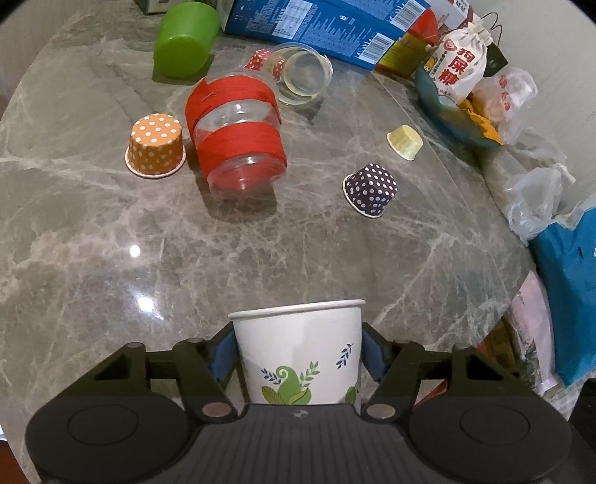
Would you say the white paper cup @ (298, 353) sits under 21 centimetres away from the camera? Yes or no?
yes
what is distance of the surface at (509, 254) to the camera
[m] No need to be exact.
0.39 metres
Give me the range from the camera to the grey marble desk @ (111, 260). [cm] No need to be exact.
14 centimetres
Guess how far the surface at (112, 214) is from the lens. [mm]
152 millimetres
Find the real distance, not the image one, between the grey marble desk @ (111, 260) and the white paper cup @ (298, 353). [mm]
124 millimetres
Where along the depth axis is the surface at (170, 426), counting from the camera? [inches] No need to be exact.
2 inches
